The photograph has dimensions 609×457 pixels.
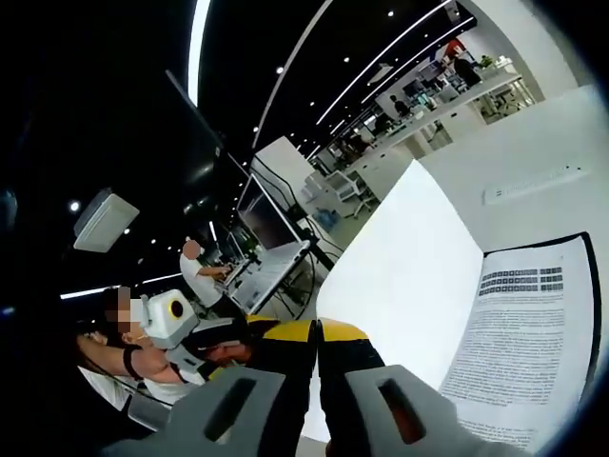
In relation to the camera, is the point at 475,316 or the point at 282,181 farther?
the point at 282,181

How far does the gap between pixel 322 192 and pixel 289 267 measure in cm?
341.1

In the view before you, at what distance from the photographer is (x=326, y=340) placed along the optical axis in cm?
8.4

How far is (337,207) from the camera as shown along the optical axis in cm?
374.0

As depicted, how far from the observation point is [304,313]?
520 mm

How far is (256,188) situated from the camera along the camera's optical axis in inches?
21.01

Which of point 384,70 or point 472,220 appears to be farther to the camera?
point 384,70

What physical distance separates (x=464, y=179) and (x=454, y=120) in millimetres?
1795

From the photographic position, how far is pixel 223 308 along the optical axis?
1871 mm

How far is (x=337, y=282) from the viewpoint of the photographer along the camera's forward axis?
12.3cm

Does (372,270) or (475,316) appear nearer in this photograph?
(372,270)

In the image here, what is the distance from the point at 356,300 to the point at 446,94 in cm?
425.2

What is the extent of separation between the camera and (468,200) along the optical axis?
1.162 ft

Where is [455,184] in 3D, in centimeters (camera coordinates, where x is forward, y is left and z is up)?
(45.5, -40.5, 13.9)

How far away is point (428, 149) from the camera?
2.60 meters

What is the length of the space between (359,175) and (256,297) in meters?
2.97

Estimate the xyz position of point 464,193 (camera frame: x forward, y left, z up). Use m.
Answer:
(0.385, -0.374, 0.097)
